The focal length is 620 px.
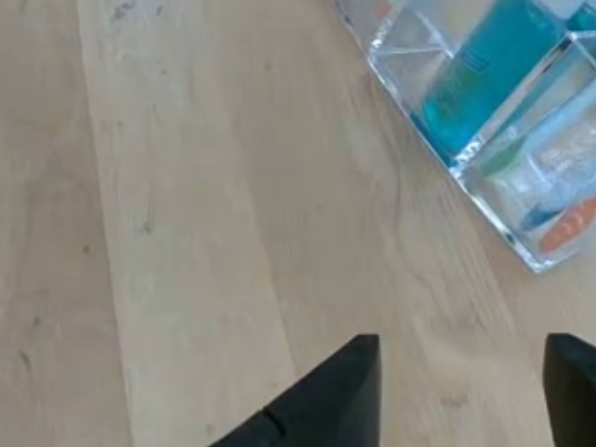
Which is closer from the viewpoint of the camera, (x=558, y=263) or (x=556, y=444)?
(x=556, y=444)

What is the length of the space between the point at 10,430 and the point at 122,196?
73 mm

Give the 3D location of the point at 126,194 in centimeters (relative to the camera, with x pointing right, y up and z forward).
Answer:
(-5.0, 0.8, 19.8)

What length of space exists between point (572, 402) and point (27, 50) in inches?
7.77

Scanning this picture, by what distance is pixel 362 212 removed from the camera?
23.2 cm

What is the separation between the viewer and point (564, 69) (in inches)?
8.43

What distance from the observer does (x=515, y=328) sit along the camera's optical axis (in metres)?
0.227

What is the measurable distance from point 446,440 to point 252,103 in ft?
0.460

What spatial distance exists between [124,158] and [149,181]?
1.1cm

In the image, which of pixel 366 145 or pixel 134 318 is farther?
pixel 366 145

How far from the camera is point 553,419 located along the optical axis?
94mm

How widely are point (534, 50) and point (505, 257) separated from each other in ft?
0.274

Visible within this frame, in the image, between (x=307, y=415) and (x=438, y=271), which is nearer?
(x=307, y=415)

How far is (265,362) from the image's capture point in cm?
18.2

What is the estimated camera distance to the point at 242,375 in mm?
178

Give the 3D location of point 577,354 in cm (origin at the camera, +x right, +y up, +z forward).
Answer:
(4.3, -2.0, 8.8)

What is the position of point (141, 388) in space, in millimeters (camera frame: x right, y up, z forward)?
(-39, -43, 166)

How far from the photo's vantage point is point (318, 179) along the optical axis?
9.15 inches

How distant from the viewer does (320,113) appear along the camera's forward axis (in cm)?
25.4

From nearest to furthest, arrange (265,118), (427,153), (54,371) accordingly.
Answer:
(54,371), (265,118), (427,153)

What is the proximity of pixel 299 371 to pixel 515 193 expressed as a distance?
123 mm

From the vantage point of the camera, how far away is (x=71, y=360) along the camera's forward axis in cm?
16.4

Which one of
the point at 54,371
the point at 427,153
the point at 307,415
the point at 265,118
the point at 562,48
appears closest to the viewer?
the point at 307,415
